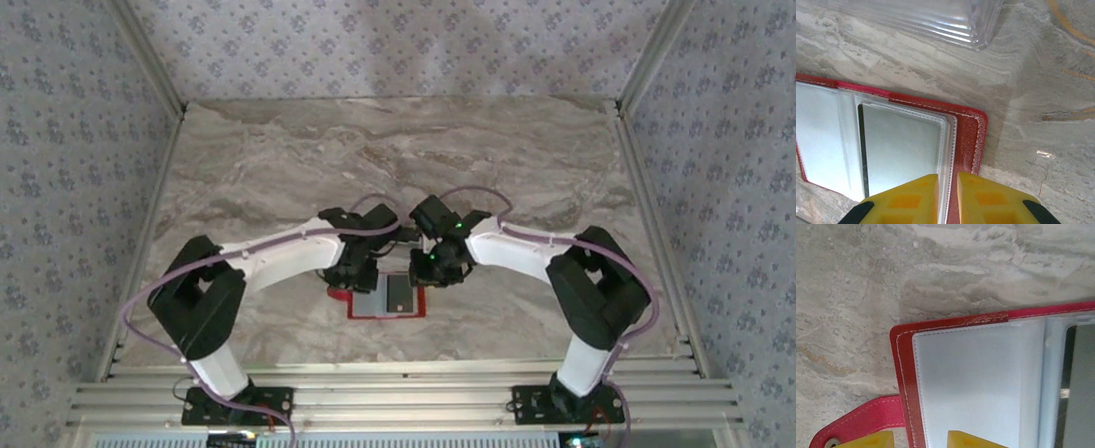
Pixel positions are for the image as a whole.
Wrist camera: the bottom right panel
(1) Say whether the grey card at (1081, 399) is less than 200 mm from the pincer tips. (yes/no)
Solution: Yes
